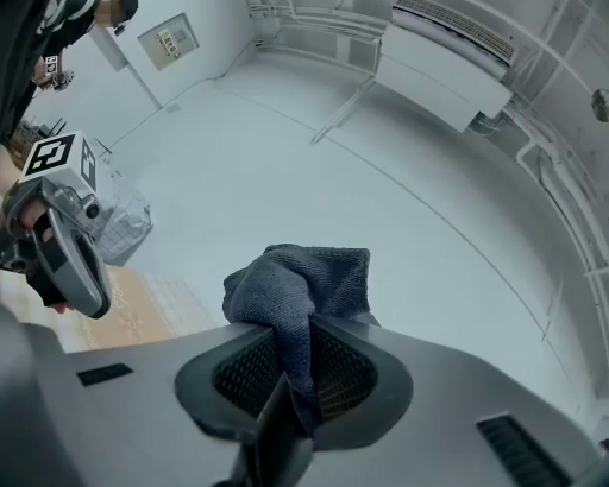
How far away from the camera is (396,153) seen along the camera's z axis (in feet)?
3.874

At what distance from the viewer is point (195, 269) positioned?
3.298 feet

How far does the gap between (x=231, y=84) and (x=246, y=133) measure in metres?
0.985

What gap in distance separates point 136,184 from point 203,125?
2.776 ft

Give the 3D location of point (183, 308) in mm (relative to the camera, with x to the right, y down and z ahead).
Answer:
(-564, 318, 732)

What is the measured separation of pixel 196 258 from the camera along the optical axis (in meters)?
1.024

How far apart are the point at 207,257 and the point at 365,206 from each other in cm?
103.4

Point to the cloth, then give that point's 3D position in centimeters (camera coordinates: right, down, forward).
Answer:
(300,283), at (-0.2, 2.2, 9.9)

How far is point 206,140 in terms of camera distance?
1.273m

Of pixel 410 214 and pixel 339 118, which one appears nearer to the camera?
pixel 410 214

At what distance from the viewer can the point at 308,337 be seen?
93mm

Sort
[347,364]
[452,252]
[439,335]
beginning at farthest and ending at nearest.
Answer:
[452,252] → [439,335] → [347,364]

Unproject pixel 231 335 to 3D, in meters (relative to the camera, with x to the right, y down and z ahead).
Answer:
(-0.033, 0.043, 0.075)

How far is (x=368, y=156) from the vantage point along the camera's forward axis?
1178mm

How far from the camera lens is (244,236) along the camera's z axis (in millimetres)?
1053

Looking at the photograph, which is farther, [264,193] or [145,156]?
[145,156]

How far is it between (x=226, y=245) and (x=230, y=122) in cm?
113.6

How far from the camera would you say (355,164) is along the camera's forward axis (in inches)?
45.74
